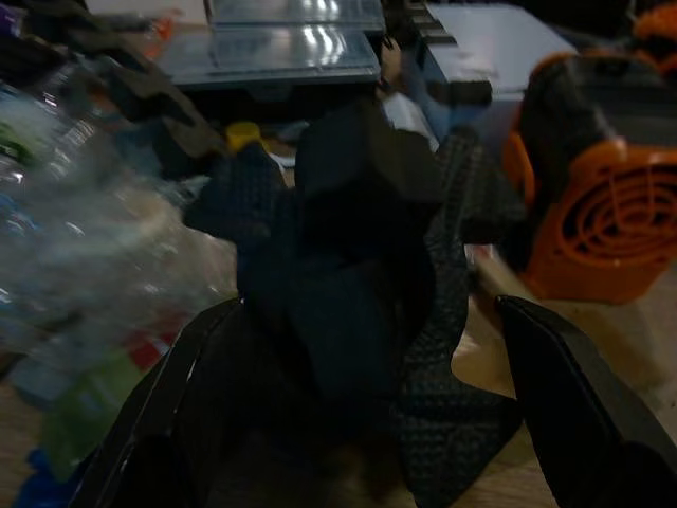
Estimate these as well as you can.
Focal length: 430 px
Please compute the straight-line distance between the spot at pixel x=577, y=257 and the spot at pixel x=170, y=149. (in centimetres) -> roughly 20.5 centimetres
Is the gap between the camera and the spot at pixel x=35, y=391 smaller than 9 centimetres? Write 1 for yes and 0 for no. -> 0
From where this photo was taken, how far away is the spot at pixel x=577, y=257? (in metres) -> roughly 0.173 metres
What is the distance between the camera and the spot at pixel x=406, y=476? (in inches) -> roughly 3.8 inches
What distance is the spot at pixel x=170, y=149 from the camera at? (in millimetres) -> roughly 230 millimetres
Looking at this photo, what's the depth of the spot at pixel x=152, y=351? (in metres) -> roughly 0.139 metres
